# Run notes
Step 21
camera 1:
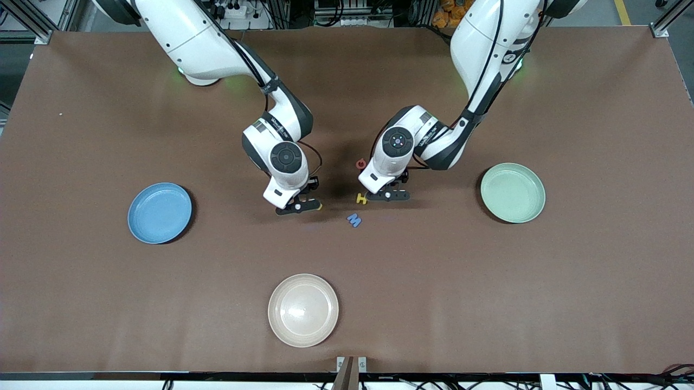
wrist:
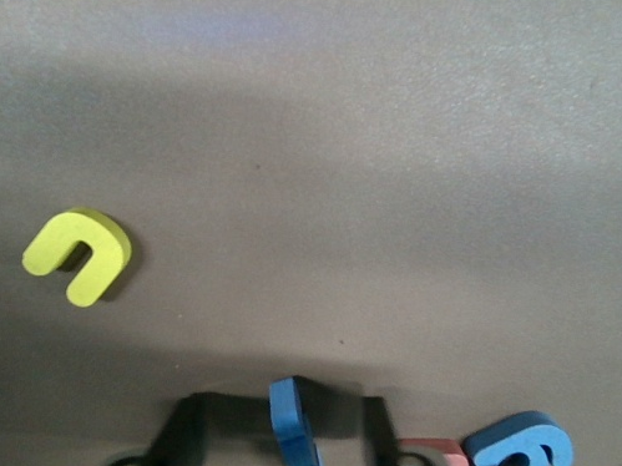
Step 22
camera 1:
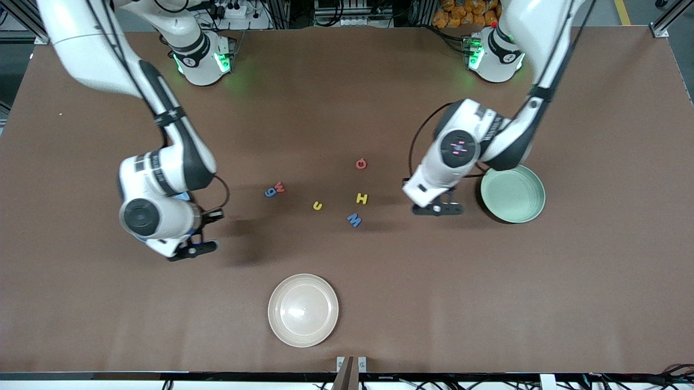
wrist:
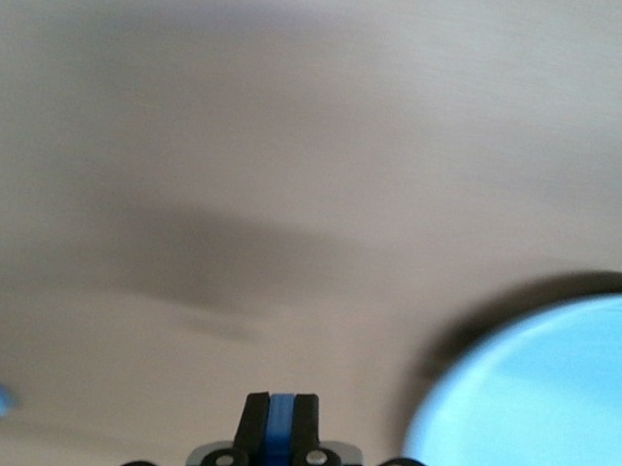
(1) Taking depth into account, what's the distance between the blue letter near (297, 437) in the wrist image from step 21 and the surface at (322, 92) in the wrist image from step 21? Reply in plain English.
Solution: 3.9 in
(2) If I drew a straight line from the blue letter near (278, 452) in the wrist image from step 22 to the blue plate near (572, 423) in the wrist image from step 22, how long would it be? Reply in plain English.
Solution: approx 8.3 in
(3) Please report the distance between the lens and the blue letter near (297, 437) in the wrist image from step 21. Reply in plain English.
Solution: 5.4 in, roughly.
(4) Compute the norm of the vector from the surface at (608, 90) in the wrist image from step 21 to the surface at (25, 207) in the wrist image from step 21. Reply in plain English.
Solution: Straight line: 6.8 in.
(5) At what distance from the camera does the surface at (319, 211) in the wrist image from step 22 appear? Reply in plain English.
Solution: 9.0 in from the camera.
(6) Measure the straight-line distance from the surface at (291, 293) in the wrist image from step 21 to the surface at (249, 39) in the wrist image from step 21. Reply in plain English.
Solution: About 2.9 in apart.
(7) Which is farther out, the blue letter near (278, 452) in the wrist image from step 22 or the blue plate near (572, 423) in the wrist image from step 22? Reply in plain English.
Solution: The blue plate, by depth.
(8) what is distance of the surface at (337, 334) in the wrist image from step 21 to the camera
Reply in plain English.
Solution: 6.1 in or so.
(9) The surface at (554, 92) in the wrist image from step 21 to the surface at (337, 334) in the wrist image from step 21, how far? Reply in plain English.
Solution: I get 3.8 in.
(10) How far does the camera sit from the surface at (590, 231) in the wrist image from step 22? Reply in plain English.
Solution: The depth is 9.0 in.
